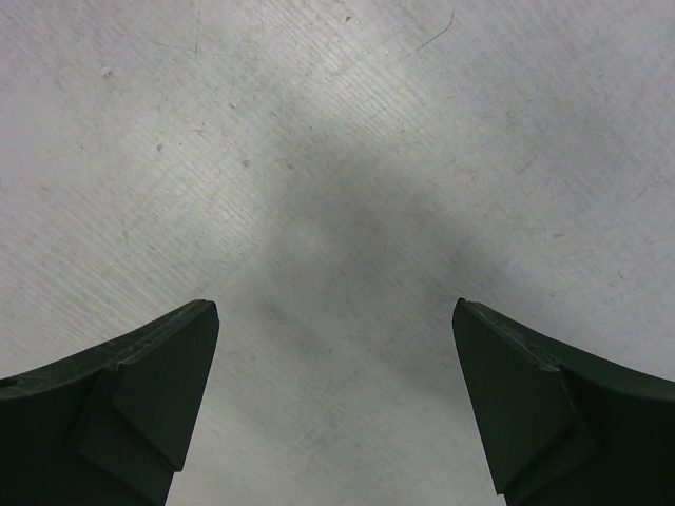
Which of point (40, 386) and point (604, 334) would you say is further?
point (604, 334)

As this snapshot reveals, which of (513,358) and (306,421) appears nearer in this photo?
(513,358)

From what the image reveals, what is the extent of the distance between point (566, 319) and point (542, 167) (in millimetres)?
75

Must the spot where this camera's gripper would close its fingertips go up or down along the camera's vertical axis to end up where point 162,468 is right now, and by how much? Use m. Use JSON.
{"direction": "down", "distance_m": 0.035}

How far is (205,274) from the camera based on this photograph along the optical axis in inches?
7.92

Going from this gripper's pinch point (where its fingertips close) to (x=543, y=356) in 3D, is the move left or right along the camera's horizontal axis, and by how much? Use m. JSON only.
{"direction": "right", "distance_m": 0.048}

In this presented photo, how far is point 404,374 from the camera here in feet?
0.688

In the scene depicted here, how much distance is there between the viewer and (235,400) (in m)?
0.218

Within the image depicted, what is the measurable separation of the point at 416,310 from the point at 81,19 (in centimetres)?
19.7

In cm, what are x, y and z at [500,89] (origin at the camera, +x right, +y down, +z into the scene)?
(7.0, -6.9, 17.5)

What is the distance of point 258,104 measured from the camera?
18.1cm

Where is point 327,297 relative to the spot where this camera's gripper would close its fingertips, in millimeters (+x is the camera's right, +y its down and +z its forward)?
(-1, 4, 52)

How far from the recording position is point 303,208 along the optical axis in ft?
0.627

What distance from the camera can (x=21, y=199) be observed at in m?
0.196

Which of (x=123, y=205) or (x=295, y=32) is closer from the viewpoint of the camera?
(x=295, y=32)

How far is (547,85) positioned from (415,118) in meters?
0.057

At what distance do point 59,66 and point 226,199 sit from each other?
92mm

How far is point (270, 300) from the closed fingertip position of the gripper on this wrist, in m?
0.061

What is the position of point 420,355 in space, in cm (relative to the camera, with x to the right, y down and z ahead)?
(4.2, 5.2, 20.7)

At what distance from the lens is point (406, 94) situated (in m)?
0.177

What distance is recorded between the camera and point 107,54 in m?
0.178

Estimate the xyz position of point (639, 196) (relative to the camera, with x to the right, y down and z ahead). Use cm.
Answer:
(13.6, -2.5, 18.3)

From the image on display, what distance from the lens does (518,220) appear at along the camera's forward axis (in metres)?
0.188

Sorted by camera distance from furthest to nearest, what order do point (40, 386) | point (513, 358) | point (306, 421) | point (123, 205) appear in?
1. point (306, 421)
2. point (123, 205)
3. point (513, 358)
4. point (40, 386)

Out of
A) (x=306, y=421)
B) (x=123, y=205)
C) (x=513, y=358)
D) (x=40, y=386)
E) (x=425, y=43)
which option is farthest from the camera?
(x=306, y=421)

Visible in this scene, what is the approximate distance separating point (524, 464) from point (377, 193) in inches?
4.88

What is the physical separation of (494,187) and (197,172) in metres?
0.134
